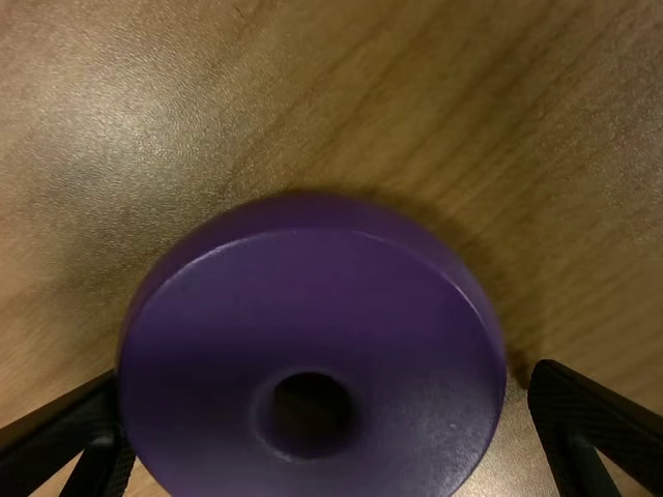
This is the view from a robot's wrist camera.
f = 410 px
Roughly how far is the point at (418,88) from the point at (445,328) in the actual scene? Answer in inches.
1.7 in.
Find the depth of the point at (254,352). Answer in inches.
2.8 in.
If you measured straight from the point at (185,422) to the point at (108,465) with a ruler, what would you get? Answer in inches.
0.5 in.
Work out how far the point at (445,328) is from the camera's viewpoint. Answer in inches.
2.8 in.
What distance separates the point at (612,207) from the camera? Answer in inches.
3.3 in.
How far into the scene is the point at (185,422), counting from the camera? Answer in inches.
2.9 in.
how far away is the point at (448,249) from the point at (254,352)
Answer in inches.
1.6 in.
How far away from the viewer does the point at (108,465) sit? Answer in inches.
2.7 in.
